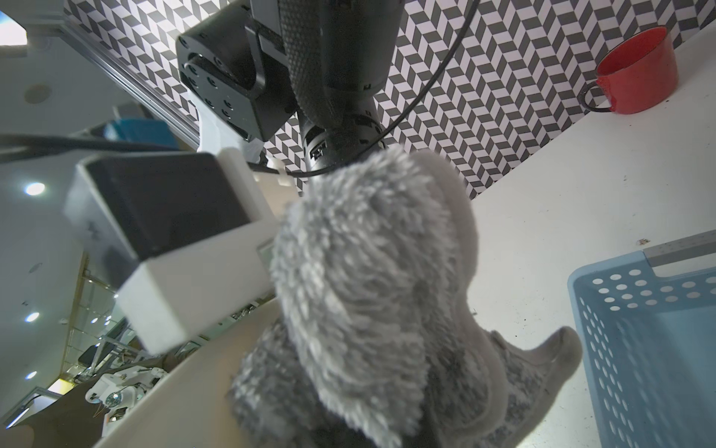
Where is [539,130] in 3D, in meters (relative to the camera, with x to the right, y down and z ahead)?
(0.400, -0.219, 0.586)

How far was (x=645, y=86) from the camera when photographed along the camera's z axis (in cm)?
39.8

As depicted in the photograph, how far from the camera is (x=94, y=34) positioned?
618 millimetres

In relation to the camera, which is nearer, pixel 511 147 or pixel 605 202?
pixel 605 202

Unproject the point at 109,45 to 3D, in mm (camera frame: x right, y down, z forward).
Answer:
(-650, -432, 629)

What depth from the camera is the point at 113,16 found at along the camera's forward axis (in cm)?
58.3

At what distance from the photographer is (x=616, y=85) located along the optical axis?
0.420m

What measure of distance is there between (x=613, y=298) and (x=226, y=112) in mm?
406

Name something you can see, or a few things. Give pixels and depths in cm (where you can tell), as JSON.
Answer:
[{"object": "red mug", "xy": [636, 73], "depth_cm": 39.4}, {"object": "fluffy grey cloth", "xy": [367, 290]}, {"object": "blue perforated basket", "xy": [651, 348], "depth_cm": 24.5}]

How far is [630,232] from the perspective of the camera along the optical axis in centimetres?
32.5

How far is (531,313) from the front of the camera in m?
0.362

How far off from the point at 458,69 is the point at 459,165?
0.699ft

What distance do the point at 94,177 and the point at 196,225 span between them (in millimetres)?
21

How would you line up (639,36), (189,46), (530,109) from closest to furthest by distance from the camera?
(189,46) → (639,36) → (530,109)

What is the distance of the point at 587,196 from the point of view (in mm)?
399

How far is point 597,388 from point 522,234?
0.289 metres

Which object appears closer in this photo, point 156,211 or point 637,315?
point 156,211

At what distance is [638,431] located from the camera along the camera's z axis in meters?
0.214
